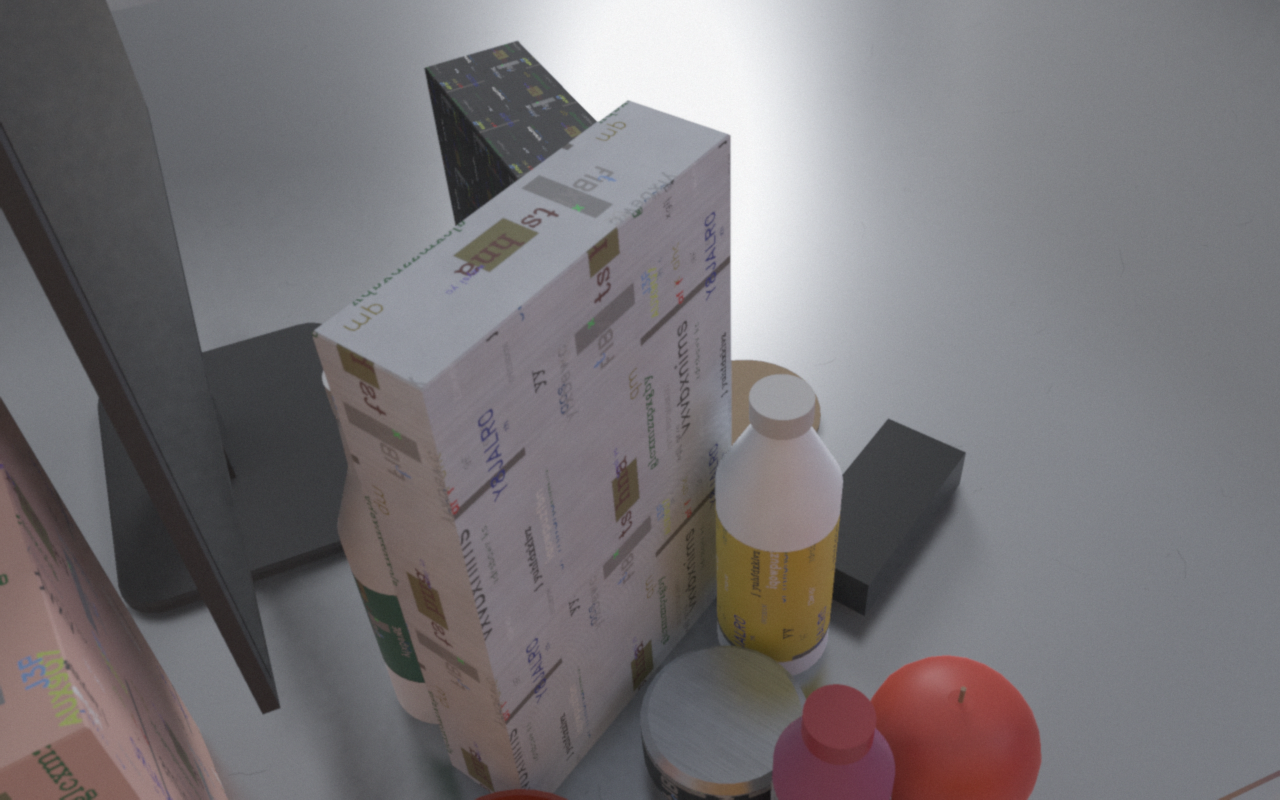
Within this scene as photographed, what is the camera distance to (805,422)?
1.765 ft

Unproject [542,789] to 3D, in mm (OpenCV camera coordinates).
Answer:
(-49, 194, 593)

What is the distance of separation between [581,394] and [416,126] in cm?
68.0

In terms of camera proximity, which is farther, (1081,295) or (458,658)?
(1081,295)

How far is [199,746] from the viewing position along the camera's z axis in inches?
23.51

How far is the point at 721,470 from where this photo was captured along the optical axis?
0.58 metres

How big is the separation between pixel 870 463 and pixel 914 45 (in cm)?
57.7

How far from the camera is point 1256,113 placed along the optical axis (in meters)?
1.02

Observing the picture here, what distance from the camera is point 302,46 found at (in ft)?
3.95

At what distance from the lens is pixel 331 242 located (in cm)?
95.9

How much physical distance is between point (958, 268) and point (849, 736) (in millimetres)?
498

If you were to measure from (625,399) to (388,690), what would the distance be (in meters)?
0.26

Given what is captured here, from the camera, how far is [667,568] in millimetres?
613

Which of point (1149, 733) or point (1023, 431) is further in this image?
point (1023, 431)

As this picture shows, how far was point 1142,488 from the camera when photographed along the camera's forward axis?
0.73m

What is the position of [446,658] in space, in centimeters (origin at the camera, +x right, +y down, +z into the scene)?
(-8.6, 11.5, 52.8)
